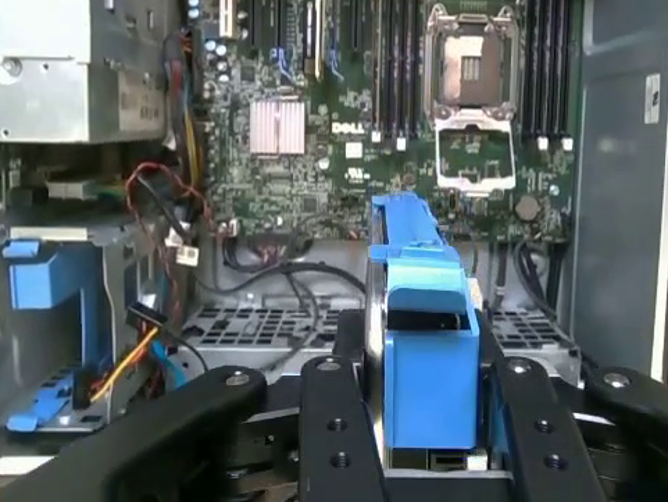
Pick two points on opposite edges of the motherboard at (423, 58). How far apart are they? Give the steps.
Real span: about 30.8 cm
Endpoints: (200, 58), (578, 58)
Apparent span = 578 - 200 = 378 px
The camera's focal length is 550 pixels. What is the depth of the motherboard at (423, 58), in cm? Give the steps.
Distance from the camera = focal length * real span / apparent span = 550 * 30.8 / 378 = 44.8 cm
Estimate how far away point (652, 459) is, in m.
0.103
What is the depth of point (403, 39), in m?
0.443
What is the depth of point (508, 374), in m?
0.112
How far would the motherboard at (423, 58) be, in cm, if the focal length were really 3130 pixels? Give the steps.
Distance from the camera = focal length * real span / apparent span = 3130 * 30.8 / 378 = 255.0 cm
